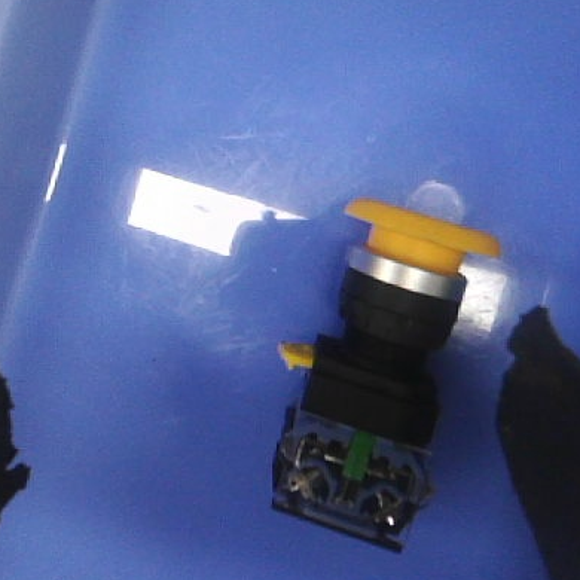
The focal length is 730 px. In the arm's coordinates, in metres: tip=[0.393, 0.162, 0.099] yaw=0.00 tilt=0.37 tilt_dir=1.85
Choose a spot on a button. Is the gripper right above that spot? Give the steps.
Button: at (379, 356)
Going straight down, the gripper lands at: (276, 359)
Gap right in the image ≈ 0.025 m
Gap up in the image ≈ 0.006 m
Image right, in the arm's axes = (cos(yaw), sin(yaw)) = (cos(0.00), sin(0.00)) = (1.000, 0.000)
Image up, in the arm's axes = (-sin(yaw), cos(yaw)) = (0.000, 1.000)
Move = gap right × image right + gap up × image up = 0.025 × (1.000, 0.000) + 0.006 × (0.000, 1.000) = (0.025, 0.006) m
Target = tip + move = (0.393, 0.162) + (0.025, 0.006) = (0.418, 0.168) m
Distance to move = √(0.025² + 0.006²) = 0.026 m
Lined up (within 0.02 m)? 0.026 ≥ 0.02, so no
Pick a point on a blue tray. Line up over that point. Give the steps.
Blue tray: at (225, 88)
Going straight down, the gripper lands at: (276, 359)
Gap right in the image ≈ -0.017 m
Gap up in the image ≈ 0.073 m
Image right, in the arm's axes = (cos(yaw), sin(yaw)) = (cos(0.00), sin(0.00)) = (1.000, 0.000)
Image up, in the arm's axes = (-sin(yaw), cos(yaw)) = (0.000, 1.000)
Move = gap right × image right + gap up × image up = -0.017 × (1.000, 0.000) + 0.073 × (0.000, 1.000) = (-0.017, 0.073) m
Target = tip + move = (0.393, 0.162) + (-0.017, 0.073) = (0.376, 0.235) m
Distance to move = √((-0.017)² + 0.073²) = 0.075 m
Lined up to begin with (within 0.02 m)? 0.075 ≥ 0.02, so no
